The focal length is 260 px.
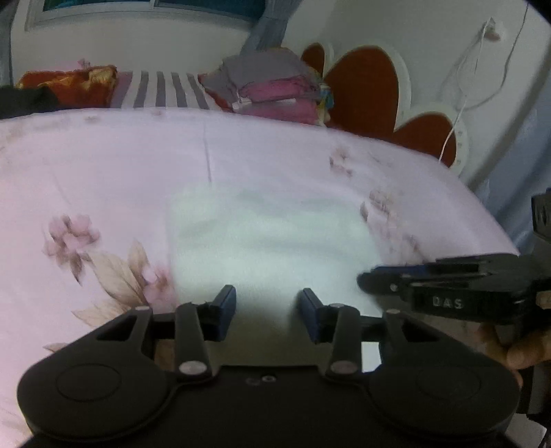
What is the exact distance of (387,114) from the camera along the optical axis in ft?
3.51

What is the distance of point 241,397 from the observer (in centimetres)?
5.1

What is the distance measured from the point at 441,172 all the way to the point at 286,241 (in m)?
0.74

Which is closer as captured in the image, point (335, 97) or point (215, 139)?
point (215, 139)

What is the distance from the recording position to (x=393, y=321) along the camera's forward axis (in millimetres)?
85

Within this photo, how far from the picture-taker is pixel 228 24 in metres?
1.26

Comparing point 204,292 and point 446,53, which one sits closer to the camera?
point 204,292

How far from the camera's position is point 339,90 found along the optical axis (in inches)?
50.97

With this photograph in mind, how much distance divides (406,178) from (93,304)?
57.7 cm

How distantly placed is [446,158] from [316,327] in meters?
1.06

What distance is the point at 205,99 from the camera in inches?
44.25

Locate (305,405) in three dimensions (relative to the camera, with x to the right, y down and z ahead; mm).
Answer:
(8, 38, 48)

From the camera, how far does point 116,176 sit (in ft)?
0.72

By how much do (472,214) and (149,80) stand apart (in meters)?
1.60

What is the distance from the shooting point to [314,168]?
370 mm

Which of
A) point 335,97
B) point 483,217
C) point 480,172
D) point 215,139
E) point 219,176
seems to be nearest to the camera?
point 219,176

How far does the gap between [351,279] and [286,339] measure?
76 mm

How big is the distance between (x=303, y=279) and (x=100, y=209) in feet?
0.59

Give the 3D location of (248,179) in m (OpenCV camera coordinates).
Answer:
(-0.025, -0.063, 0.289)

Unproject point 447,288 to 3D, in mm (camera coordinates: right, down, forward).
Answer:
(105, 32, 124)

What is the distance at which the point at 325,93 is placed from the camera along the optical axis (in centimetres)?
122.2

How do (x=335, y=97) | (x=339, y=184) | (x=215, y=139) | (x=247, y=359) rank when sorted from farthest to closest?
(x=335, y=97) → (x=339, y=184) → (x=215, y=139) → (x=247, y=359)

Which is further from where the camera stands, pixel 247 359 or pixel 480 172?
pixel 480 172
